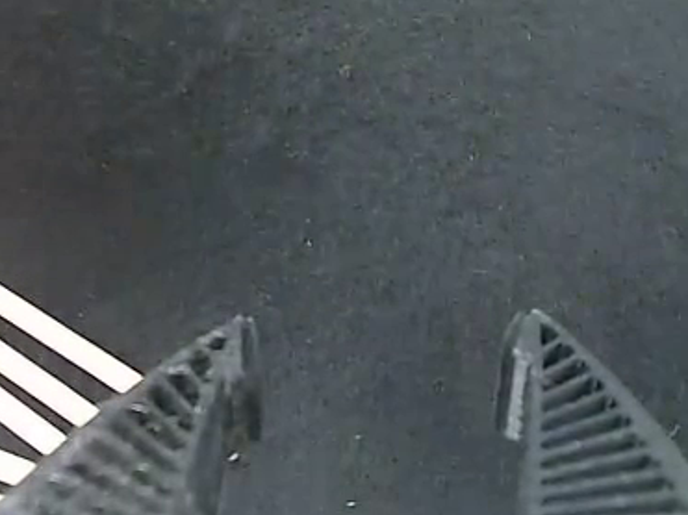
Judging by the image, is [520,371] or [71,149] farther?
[71,149]

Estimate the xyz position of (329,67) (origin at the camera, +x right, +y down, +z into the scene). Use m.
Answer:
(-0.004, -0.053, 0.232)

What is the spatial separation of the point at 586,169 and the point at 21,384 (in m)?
0.155

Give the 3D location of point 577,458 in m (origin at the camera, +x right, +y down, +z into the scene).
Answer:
(0.029, 0.025, 0.102)

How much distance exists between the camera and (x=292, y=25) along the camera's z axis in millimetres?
236

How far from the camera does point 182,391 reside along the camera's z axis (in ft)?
0.388

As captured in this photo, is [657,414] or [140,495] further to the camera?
[657,414]

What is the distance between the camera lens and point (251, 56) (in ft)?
0.757

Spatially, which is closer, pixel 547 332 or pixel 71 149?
pixel 547 332

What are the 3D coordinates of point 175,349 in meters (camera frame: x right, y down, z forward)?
(-0.040, 0.022, 0.201)

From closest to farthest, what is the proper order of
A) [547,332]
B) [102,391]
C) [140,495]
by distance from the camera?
[140,495] < [547,332] < [102,391]

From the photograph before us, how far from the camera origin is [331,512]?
19.2cm

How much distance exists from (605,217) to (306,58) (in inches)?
3.66

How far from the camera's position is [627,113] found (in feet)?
0.777

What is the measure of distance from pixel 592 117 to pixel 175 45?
118 millimetres

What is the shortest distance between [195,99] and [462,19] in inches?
3.19

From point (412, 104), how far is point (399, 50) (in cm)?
1.7

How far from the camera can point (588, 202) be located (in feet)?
0.742

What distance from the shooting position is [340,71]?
23.2 centimetres

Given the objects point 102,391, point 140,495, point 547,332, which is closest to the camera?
point 140,495

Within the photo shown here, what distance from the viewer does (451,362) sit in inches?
8.14

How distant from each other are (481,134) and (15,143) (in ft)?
0.402

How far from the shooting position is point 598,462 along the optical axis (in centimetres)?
10.1
